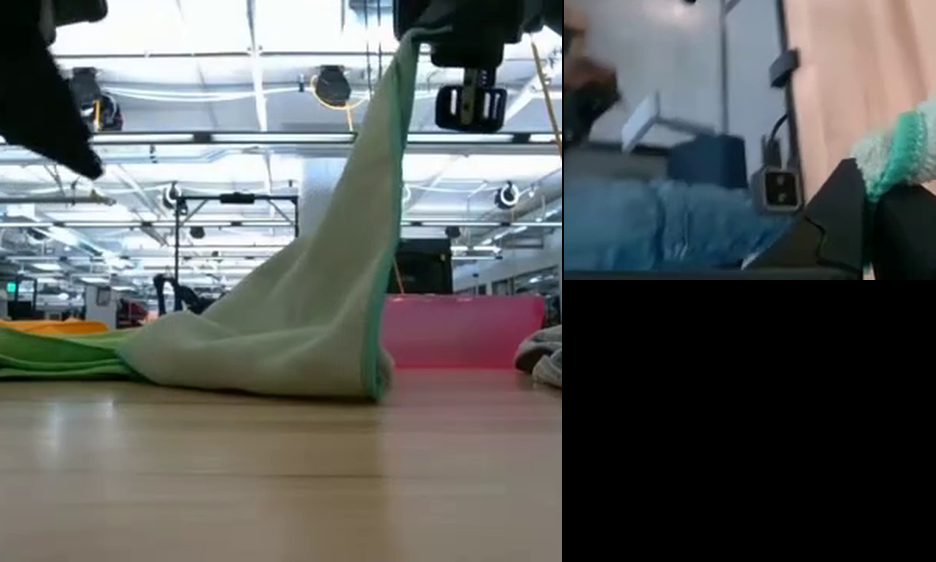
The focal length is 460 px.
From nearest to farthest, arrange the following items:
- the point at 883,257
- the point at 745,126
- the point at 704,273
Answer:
the point at 704,273 → the point at 883,257 → the point at 745,126

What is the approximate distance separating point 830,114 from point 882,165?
389 mm

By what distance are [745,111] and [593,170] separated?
103.4 cm

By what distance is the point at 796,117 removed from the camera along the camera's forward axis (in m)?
0.531

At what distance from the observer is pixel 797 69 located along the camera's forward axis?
54.0cm

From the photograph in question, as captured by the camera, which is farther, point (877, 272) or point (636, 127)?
point (636, 127)

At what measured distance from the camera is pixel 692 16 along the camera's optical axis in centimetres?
311.4

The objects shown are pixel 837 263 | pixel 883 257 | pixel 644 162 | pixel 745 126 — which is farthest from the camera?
pixel 745 126

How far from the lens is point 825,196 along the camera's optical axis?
0.082m

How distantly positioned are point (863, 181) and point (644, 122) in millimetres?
1395

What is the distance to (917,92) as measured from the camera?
37.6 cm

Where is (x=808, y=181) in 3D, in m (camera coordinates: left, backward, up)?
(-0.065, -0.495, -0.045)

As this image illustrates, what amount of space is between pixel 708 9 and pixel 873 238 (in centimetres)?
297.0

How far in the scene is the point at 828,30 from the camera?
1.627 feet

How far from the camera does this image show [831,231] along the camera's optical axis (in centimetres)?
6.9

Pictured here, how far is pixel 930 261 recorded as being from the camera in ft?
0.196

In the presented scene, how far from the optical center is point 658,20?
3694 mm

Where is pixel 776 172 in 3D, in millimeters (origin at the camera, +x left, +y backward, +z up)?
(-30, -490, -34)

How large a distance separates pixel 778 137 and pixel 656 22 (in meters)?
3.453

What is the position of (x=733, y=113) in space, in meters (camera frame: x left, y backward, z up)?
(0.080, -2.420, 0.143)

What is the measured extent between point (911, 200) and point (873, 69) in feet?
1.208

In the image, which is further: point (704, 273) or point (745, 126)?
point (745, 126)
